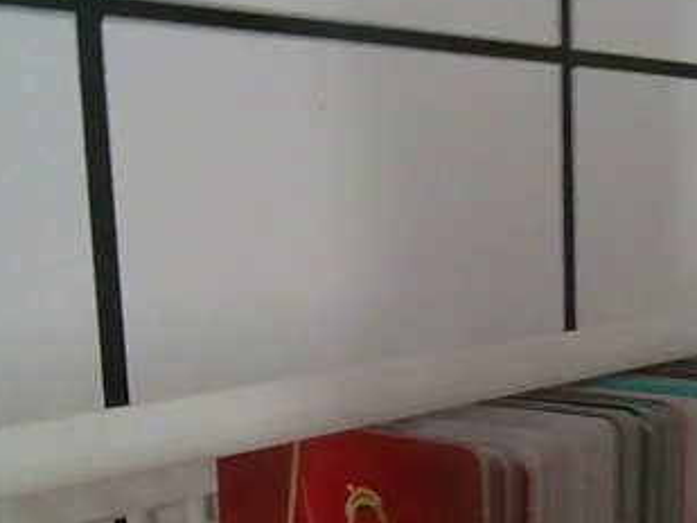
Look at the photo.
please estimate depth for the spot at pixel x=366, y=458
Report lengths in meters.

About 0.128 meters.

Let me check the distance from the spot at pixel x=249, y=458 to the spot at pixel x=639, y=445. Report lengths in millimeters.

About 63 millimeters.

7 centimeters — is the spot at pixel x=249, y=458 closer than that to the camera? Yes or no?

No.

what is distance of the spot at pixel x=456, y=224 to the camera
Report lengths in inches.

About 7.1 inches.

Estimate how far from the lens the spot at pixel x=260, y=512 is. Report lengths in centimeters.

About 14.4 centimeters.

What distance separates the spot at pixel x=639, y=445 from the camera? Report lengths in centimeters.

About 13.1 centimeters.

